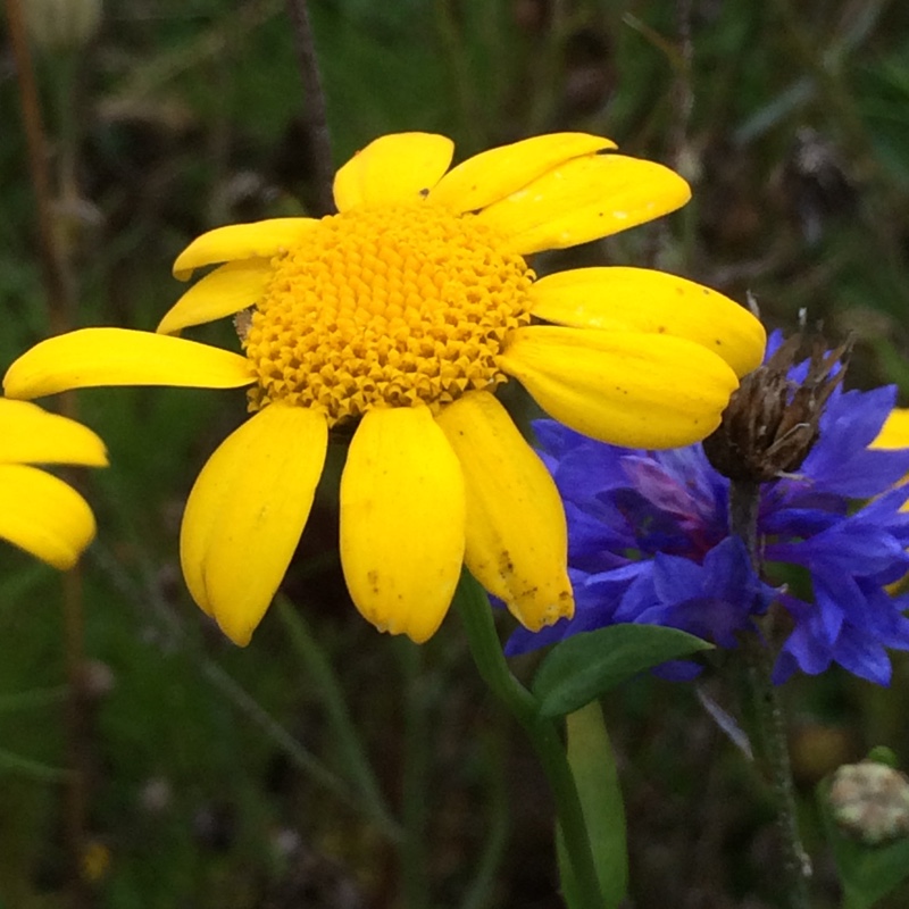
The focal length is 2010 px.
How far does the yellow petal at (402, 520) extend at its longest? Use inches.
0.5 in
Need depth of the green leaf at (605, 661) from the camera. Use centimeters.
11.8 cm
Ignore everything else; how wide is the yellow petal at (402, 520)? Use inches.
0.3 in
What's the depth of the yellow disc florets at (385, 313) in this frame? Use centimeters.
12.3 cm
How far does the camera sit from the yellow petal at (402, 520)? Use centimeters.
11.1 cm
